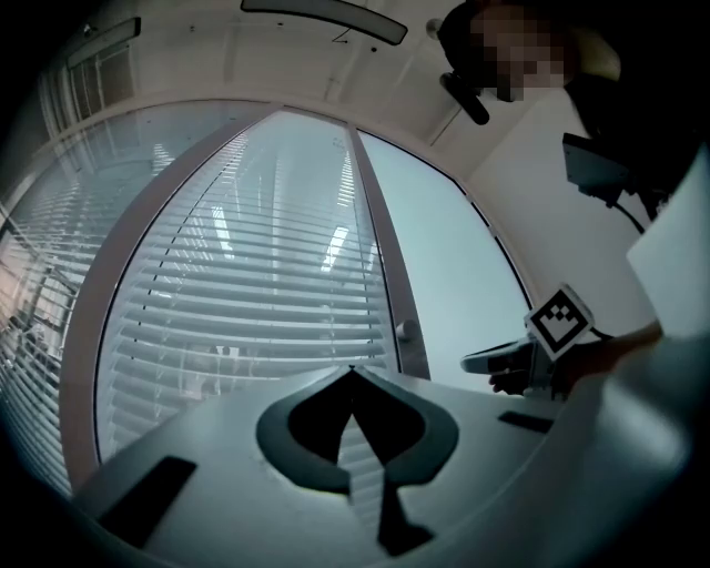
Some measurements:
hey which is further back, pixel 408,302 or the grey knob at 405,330 My answer is pixel 408,302.
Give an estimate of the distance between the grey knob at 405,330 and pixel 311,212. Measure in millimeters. Approximately 263 millimeters.
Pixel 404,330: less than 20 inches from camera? Yes.
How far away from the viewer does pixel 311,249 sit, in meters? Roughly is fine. I'd estimate 0.26 meters.
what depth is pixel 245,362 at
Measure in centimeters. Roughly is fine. 15 centimeters from the camera.
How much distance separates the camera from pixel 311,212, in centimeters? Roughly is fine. Close to 30 centimeters.
